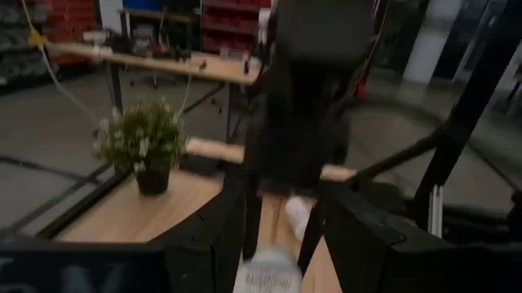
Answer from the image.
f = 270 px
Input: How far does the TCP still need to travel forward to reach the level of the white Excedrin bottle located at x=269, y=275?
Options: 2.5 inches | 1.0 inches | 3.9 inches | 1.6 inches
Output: 2.5 inches
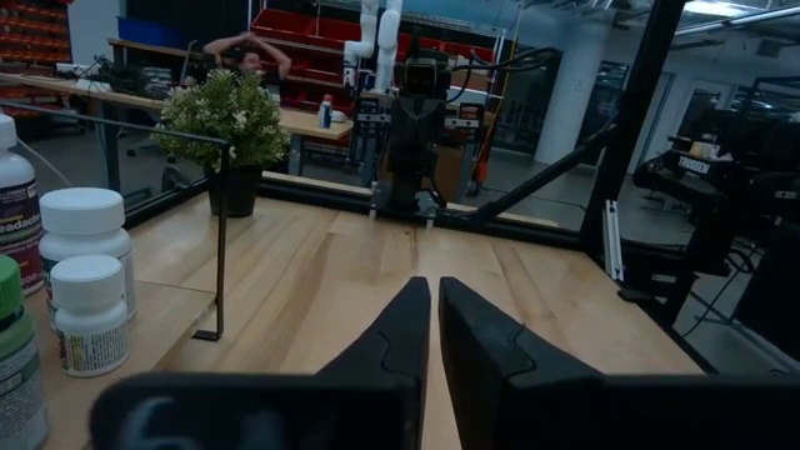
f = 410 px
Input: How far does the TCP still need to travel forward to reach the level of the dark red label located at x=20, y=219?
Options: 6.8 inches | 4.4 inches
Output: 6.8 inches
